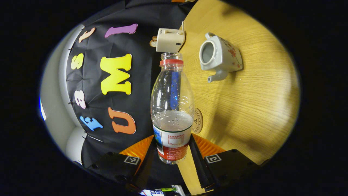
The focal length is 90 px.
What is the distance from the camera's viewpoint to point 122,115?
657mm

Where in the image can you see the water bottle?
[172, 109]

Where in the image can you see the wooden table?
(258, 109)

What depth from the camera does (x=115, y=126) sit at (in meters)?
0.691

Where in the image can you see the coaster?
(197, 120)

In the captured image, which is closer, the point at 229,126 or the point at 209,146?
the point at 209,146

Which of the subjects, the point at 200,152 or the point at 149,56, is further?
the point at 149,56

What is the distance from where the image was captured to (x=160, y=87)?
100mm

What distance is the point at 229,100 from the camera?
12.5 cm

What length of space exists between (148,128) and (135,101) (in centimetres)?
28.7

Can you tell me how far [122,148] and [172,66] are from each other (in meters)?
1.107

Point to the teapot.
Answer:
[218,56]

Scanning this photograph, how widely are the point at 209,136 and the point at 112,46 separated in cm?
96.2

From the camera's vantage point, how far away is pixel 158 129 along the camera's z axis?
0.106 metres

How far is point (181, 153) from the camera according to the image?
4.68 inches

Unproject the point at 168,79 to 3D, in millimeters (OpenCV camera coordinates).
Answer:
(-6, -26, 98)

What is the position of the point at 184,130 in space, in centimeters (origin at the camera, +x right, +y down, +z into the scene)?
(1.5, 4.7, 10.6)

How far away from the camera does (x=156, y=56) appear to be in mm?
556

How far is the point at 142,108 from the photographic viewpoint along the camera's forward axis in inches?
25.18

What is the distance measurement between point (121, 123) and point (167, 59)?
827 mm

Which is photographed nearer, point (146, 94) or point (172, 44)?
point (172, 44)
